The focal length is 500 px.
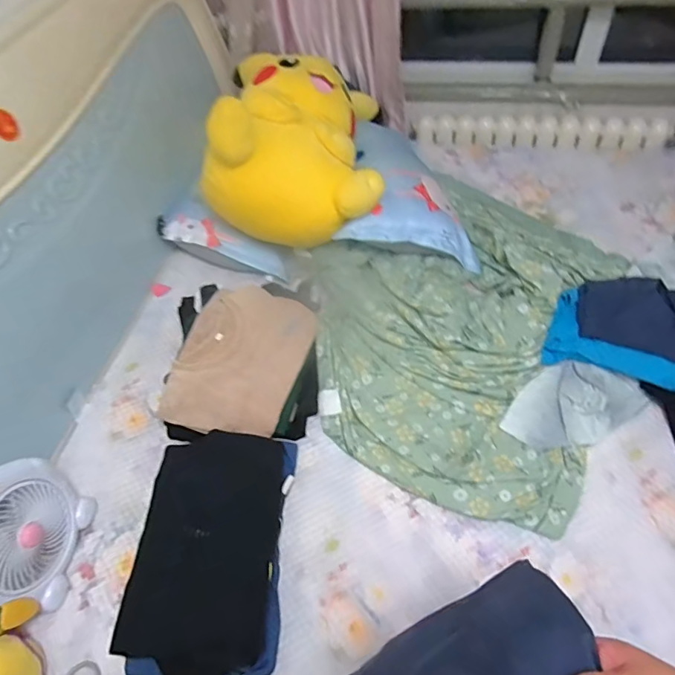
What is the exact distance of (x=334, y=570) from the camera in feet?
3.16

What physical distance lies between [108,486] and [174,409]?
22.5 cm

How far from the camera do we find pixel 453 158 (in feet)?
5.91

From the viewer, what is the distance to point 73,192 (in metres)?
1.12

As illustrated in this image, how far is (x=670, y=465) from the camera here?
3.380 feet

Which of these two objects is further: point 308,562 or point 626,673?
point 308,562

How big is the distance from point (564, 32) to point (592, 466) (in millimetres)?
1615

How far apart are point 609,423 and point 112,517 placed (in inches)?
42.47

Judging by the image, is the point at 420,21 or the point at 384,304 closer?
the point at 384,304

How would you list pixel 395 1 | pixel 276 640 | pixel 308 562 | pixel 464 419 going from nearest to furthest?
1. pixel 276 640
2. pixel 308 562
3. pixel 464 419
4. pixel 395 1

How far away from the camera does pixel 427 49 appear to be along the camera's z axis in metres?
2.31

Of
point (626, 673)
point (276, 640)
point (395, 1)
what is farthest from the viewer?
point (395, 1)

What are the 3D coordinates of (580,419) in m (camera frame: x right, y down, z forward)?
(0.529, 0.179, 1.082)

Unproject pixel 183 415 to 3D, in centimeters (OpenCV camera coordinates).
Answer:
(-33.5, 16.9, 108.0)

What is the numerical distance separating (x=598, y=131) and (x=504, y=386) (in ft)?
4.29

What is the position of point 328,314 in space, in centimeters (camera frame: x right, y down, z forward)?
(-2.5, -6.1, 132.6)

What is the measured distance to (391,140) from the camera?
1667mm

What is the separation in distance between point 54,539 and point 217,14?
1725mm

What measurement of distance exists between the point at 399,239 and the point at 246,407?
1.907 ft

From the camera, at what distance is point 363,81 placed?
1.93 m

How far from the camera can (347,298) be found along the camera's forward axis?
1.32m

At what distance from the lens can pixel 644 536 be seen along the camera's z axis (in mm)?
959
